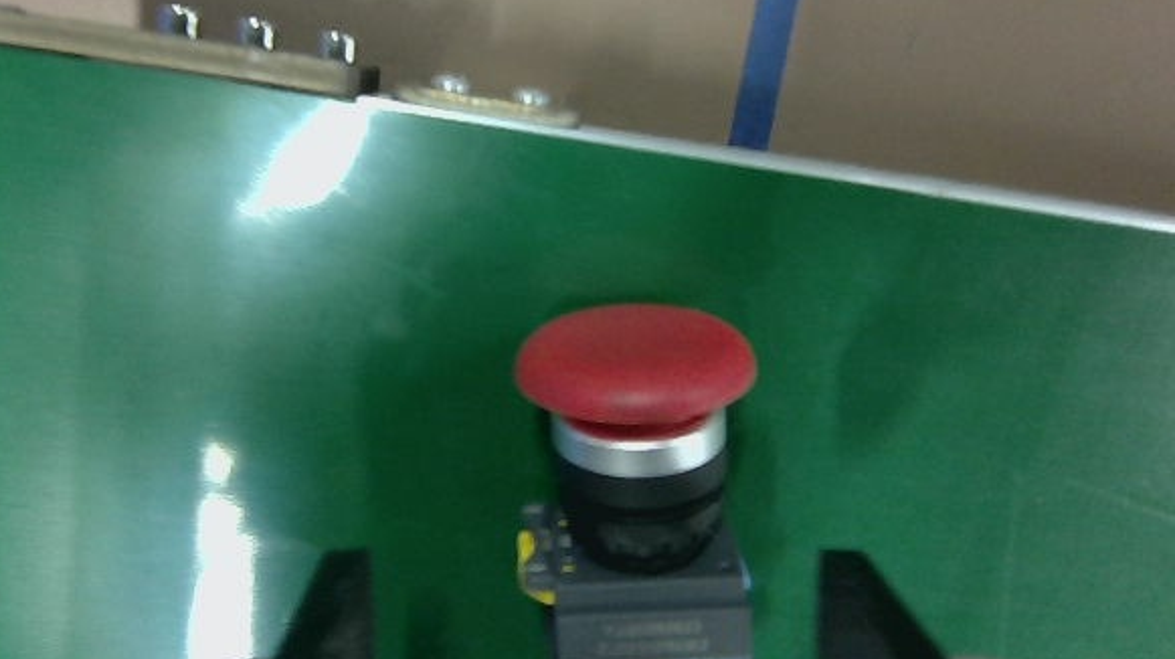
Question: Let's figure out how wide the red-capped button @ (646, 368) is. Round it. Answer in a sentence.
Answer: The breadth of the red-capped button @ (646, 368) is about 1 inch.

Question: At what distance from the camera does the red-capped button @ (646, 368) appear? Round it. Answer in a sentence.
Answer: From the viewpoint of this photo, the red-capped button @ (646, 368) is 6 inches away.

